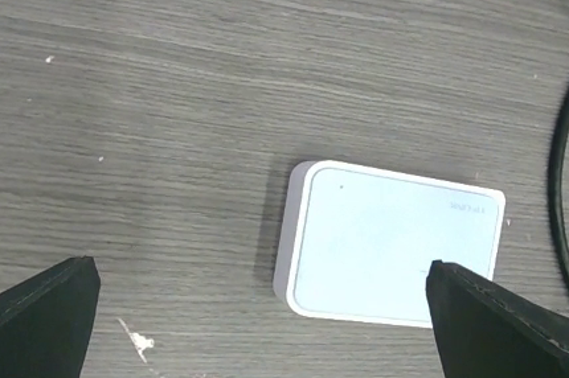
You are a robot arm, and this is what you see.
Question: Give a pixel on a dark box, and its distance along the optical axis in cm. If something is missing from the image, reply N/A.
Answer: N/A

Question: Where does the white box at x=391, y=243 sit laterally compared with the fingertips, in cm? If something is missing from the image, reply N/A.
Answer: Right: 5.8cm.

